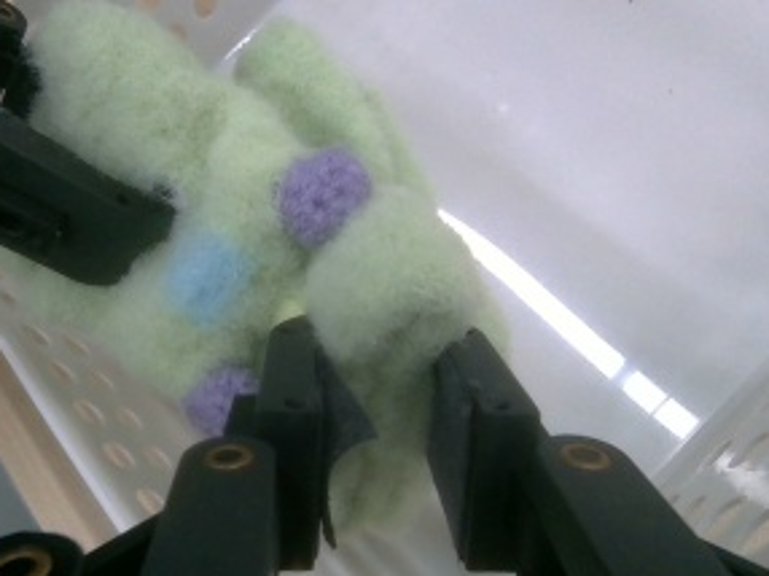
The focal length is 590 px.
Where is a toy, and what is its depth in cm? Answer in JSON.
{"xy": [310, 235], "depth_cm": 8.7}
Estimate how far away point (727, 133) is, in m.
0.152
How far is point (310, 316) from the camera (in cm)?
9.1
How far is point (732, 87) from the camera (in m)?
0.154
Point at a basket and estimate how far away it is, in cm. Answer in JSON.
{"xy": [646, 138], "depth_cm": 15.8}
